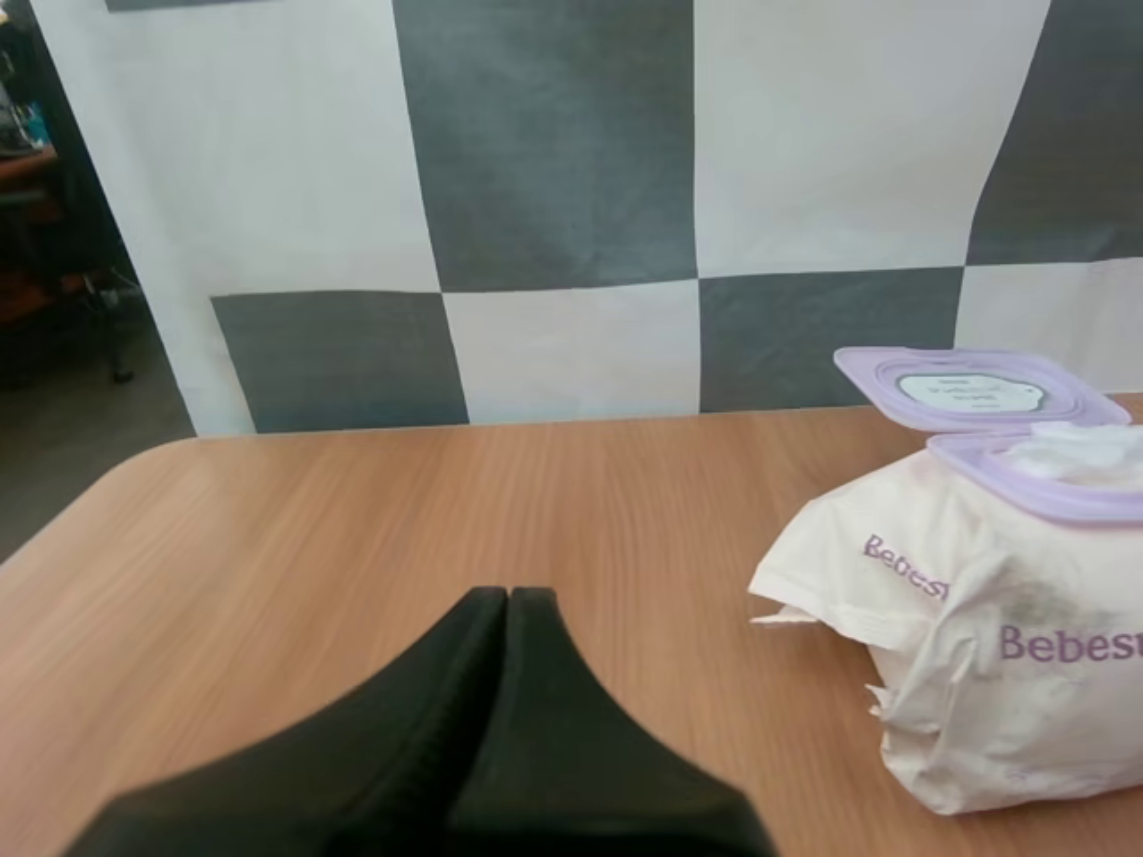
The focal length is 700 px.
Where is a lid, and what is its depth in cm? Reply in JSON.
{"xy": [958, 388], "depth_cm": 29.7}
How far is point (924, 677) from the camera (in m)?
0.21
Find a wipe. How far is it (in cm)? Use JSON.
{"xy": [997, 616], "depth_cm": 20.5}
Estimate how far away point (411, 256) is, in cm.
41.7
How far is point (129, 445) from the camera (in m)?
2.08
